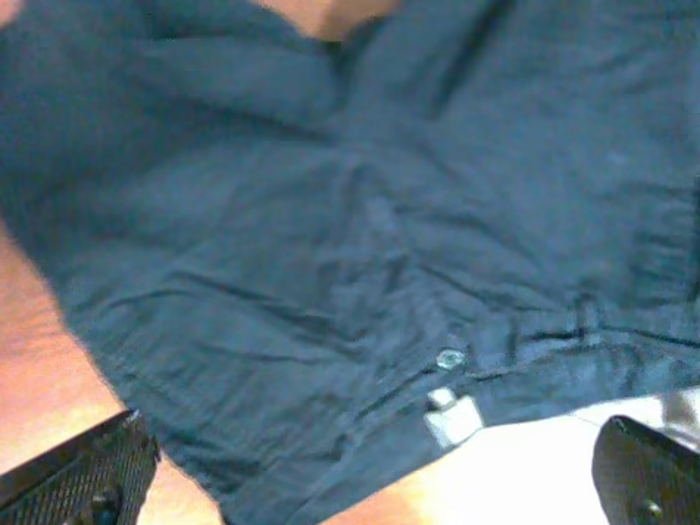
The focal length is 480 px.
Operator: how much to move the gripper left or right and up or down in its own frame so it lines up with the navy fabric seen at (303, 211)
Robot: 5.8 centimeters left / 5.3 centimeters down
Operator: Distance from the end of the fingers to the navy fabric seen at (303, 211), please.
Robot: ~31.3 centimeters
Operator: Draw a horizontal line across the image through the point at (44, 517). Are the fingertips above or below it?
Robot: above
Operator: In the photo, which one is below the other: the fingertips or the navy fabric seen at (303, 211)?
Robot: the fingertips
